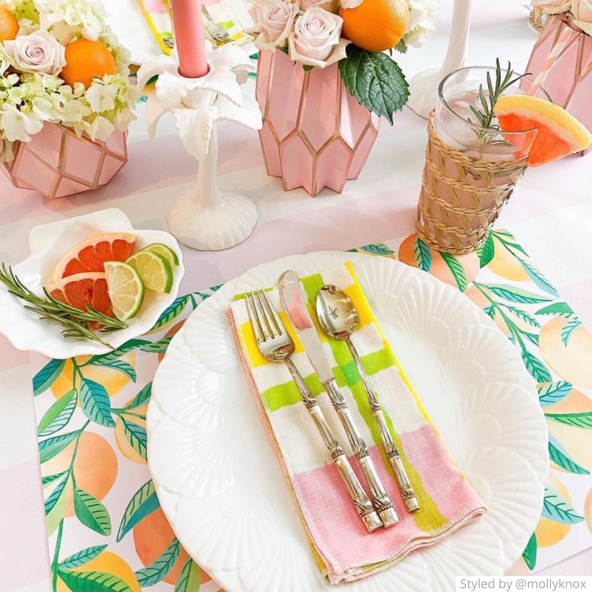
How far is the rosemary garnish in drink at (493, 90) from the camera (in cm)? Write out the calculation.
Opposite edges: (510, 63), (480, 125)
Physical size ~ 7.9 cm
Apparent size = sqrt((510 - 480)**2 + (125 - 63)**2) = 69 px
Focal length ~ 570 px
Distance from the camera = focal length * physical size / apparent size = 570 * 7.9 / 69 = 65.3 cm
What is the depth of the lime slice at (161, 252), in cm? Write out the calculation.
Opposite edges: (145, 247), (179, 264)
Physical size ~ 4.5 cm
Apparent size = sqrt((179 - 145)**2 + (264 - 247)**2) = 38 px
Distance from the camera = focal length * physical size / apparent size = 570 * 4.5 / 38 = 67.5 cm
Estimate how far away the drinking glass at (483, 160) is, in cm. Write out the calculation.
Opposite edges: (489, 66), (465, 254)
Physical size ~ 22.6 cm
Apparent size = sqrt((489 - 465)**2 + (254 - 66)**2) = 190 px
Distance from the camera = focal length * physical size / apparent size = 570 * 22.6 / 190 = 67.8 cm
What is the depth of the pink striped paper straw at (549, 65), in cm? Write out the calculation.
Opposite edges: (571, 28), (530, 95)
Physical size ~ 10.5 cm
Apparent size = sqrt((571 - 530)**2 + (95 - 28)**2) = 79 px
Distance from the camera = focal length * physical size / apparent size = 570 * 10.5 / 79 = 75.8 cm
